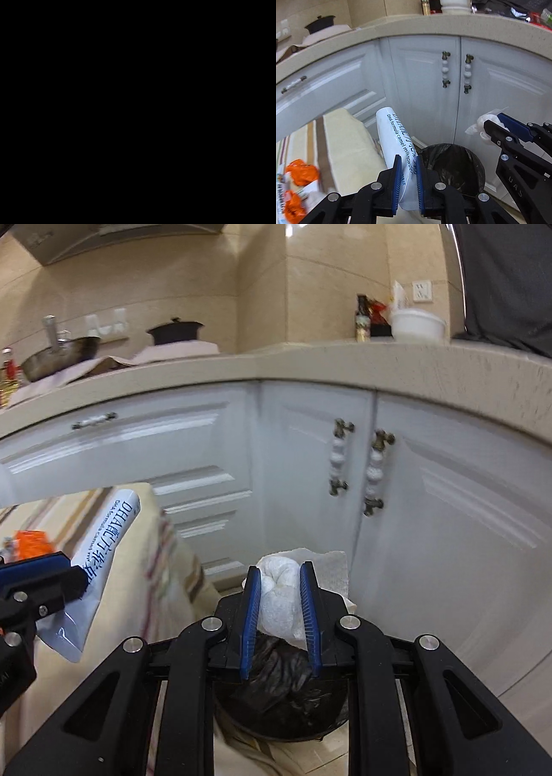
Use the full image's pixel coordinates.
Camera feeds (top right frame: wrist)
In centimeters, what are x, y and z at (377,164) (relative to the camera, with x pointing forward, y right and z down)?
(22.0, -6.3, 8.9)

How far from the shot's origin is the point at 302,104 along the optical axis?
1.405 ft

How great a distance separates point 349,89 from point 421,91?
1.050 feet

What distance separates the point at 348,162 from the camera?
0.221 metres

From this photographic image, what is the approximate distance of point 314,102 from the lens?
470 millimetres

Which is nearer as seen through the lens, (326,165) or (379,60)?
(326,165)

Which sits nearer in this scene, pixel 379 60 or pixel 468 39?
pixel 468 39

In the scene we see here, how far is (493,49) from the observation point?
11.19 inches

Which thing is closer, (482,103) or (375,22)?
(482,103)

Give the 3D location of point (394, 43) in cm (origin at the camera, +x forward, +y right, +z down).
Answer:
(54.1, -8.1, -29.2)

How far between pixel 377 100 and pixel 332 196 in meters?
0.684

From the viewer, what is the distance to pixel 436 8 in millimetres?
671

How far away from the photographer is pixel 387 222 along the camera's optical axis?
135 mm

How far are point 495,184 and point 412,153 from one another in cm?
57.2

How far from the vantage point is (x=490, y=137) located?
15.1cm

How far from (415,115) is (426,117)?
8.2 centimetres

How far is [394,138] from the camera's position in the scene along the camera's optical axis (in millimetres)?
141
